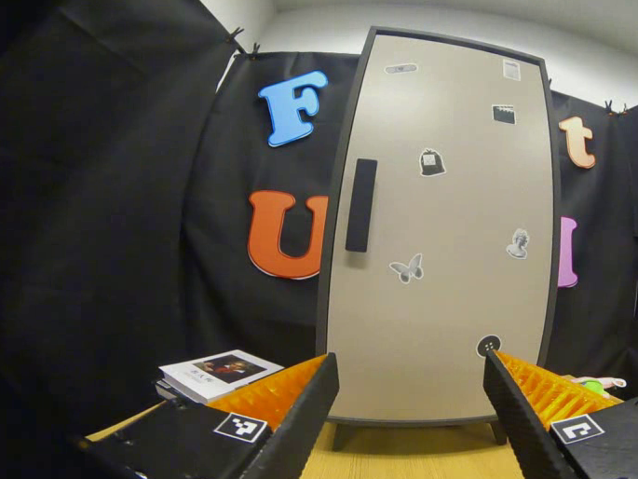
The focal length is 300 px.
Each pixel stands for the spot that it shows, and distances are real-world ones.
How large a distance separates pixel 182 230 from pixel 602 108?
1988mm

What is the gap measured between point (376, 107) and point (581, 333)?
118.8cm

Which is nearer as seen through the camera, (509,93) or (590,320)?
(509,93)

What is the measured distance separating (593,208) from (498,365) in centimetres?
125.3

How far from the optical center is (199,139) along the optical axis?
98.7 centimetres

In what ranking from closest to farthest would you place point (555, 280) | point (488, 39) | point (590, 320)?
point (555, 280) → point (590, 320) → point (488, 39)

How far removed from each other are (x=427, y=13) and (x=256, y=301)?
6.838 ft

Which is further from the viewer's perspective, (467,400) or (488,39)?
(488,39)

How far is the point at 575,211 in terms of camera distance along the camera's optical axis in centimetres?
84.0

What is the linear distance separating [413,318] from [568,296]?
88.8 cm

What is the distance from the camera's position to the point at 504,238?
0.386 m

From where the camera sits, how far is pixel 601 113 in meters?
0.844

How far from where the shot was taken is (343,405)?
1.365ft

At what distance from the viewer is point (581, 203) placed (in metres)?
0.836

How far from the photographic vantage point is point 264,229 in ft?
3.143

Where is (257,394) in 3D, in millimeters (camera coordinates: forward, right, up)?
(105, -31, -69)

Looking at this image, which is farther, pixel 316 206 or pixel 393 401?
pixel 316 206

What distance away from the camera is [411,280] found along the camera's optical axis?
15.91 inches

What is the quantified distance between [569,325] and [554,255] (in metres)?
0.783

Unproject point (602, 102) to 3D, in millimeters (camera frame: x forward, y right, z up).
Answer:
(944, 1530, 927)

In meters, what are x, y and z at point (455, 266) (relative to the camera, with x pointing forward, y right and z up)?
(0.396, 0.196, -0.047)

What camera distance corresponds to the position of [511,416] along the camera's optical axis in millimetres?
81

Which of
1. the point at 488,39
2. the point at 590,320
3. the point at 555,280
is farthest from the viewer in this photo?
the point at 488,39
